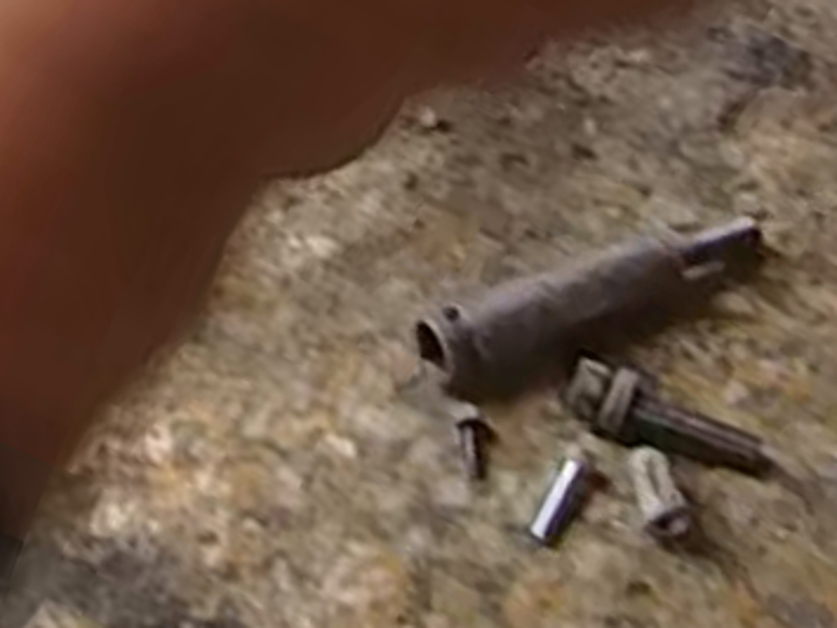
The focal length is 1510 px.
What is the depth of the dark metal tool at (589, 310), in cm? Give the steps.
Opposite edges: (426, 365), (763, 228)
Actual size parallel to the image plane ~ 11.0 cm
Size in pixels = sqrt((763 - 426)**2 + (365 - 228)**2) = 364 px
Depth = focal length * actual size / size in pixels = 1510 * 11.0 / 364 = 45.6 cm
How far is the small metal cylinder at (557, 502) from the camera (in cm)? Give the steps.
Opposite edges: (586, 458), (540, 546)
Actual size parallel to the image plane ~ 2.7 cm
Size in pixels = sqrt((586 - 540)**2 + (546 - 458)**2) = 99 px
Depth = focal length * actual size / size in pixels = 1510 * 2.7 / 99 = 41.2 cm
